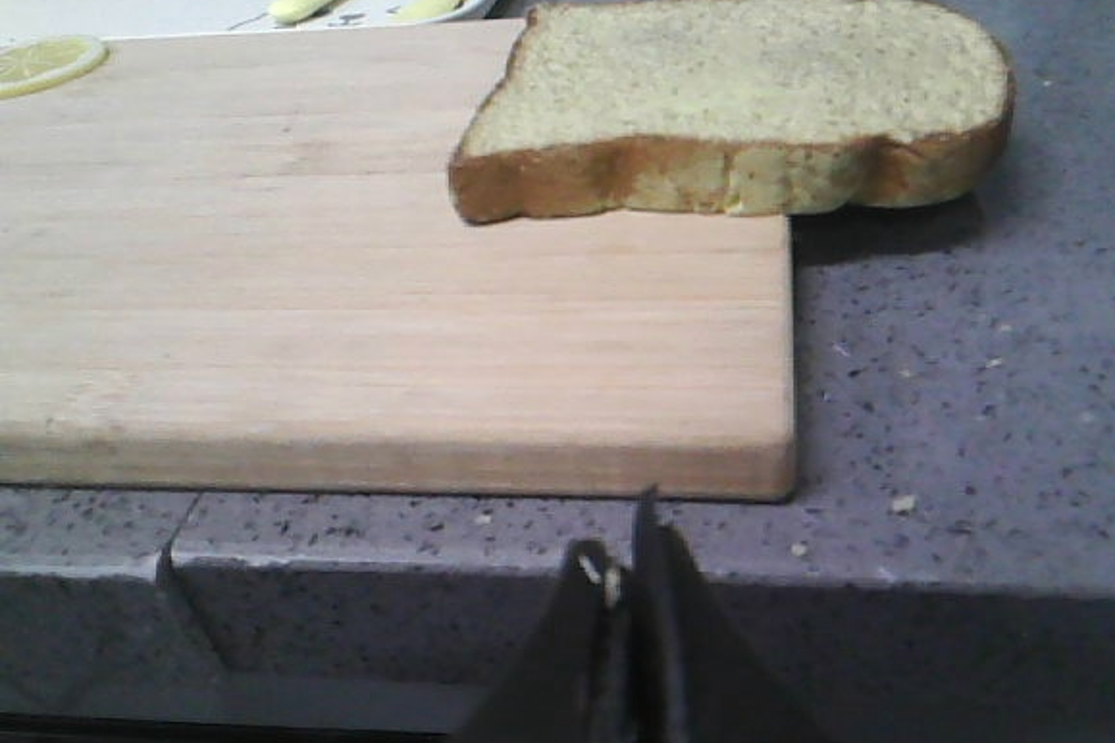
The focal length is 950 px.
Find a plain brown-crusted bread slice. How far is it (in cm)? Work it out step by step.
Position in the image: (707, 102)
Edge pixels: (478, 113), (1011, 97)
Size in pixels = √((1011 - 478)² + (113 - 97)²) = 533 px
Actual size ≈ 13.8 cm
Depth = focal length · actual size / size in pixels = 950 · 13.8 / 533 = 24.6 cm
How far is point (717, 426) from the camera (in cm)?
17.5
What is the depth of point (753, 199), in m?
0.233
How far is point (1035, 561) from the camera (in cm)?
16.2
